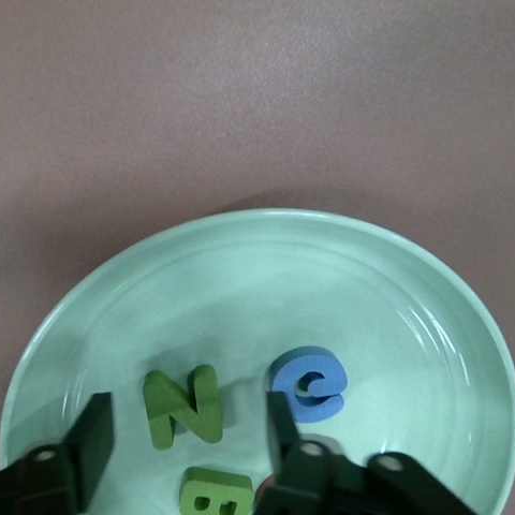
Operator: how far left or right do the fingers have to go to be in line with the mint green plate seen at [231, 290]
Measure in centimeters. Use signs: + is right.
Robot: 1.7
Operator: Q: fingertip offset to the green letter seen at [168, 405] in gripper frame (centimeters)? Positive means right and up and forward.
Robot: -0.8, 0.1, 0.2
